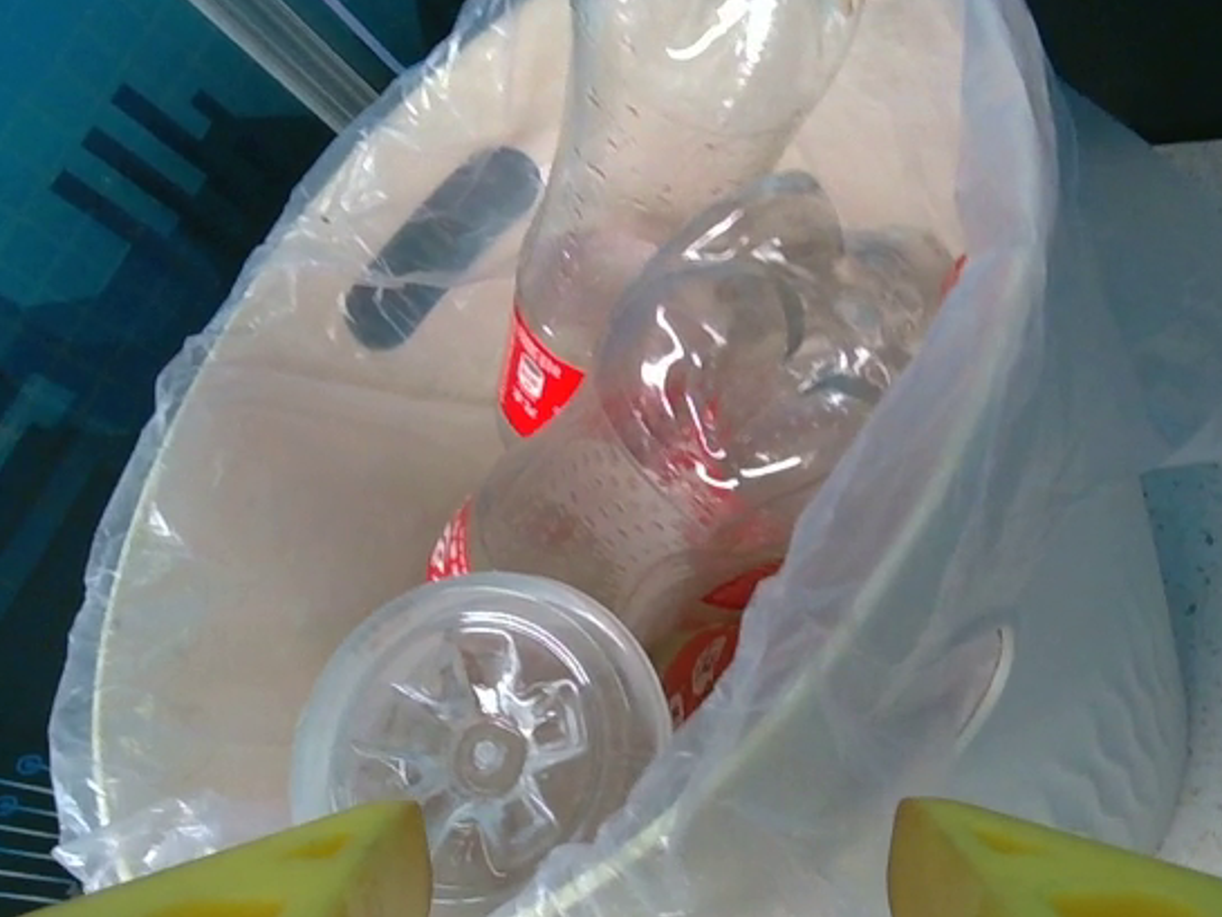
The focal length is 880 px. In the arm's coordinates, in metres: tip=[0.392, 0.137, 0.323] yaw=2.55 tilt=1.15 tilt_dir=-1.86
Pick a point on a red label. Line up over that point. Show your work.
Red label: pixel (539, 384)
Where the gripper would land: (722, 868)
Gap right in the image ≈ -0.083 m
Gap up in the image ≈ 0.160 m
Image right, in the arm's axes = (cos(yaw), sin(yaw)) = (cos(2.55), sin(2.55)) = (-0.830, 0.558)
Image up, in the arm's axes = (-sin(yaw), cos(yaw)) = (-0.558, -0.830)
Move = gap right × image right + gap up × image up = -0.083 × (-0.830, 0.558) + 0.160 × (-0.558, -0.830) = (-0.020, -0.179) m
Goal = tip + move = (0.392, 0.137) + (-0.020, -0.179) = (0.372, -0.042) m
Length of the move = √((-0.020)² + (-0.179)²) = 0.180 m
Lined up before the move (within 0.02 m)? 0.180 ≥ 0.02, so no
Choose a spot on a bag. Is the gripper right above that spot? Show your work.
Bag: pixel (339, 323)
Where the gripper would land: (722, 868)
Gap right in the image ≈ -0.157 m
Gap up in the image ≈ 0.207 m
Image right, in the arm's axes = (cos(yaw), sin(yaw)) = (cos(2.55), sin(2.55)) = (-0.830, 0.558)
Image up, in the arm's axes = (-sin(yaw), cos(yaw)) = (-0.558, -0.830)
Move = gap right × image right + gap up × image up = -0.157 × (-0.830, 0.558) + 0.207 × (-0.558, -0.830) = (0.015, -0.259) m
Goal = tip + move = (0.392, 0.137) + (0.015, -0.259) = (0.407, -0.122) m
Length of the move = √(0.015² + (-0.259)²) = 0.259 m
Lined up (within 0.02 m)? 0.259 ≥ 0.02, so no
